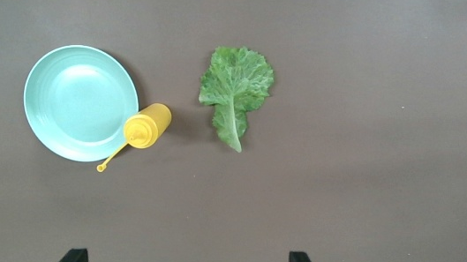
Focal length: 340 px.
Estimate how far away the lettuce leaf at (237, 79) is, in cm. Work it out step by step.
Actual size ≈ 14.1 cm
Edge pixels: (214, 126), (252, 51)
Size in the image = sqrt((252 - 214)^2 + (126 - 51)^2) = 84 px
Depth = focal length * actual size / size in the image = 340 * 14.1 / 84 = 57.1 cm
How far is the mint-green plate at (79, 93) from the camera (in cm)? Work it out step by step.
Actual size ≈ 19.9 cm
Edge pixels: (58, 153), (101, 50)
Size in the image = sqrt((101 - 58)^2 + (153 - 50)^2) = 112 px
Depth = focal length * actual size / size in the image = 340 * 19.9 / 112 = 60.4 cm
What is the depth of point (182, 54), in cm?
57.9
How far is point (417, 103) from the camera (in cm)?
57.9
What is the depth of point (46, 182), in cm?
64.0
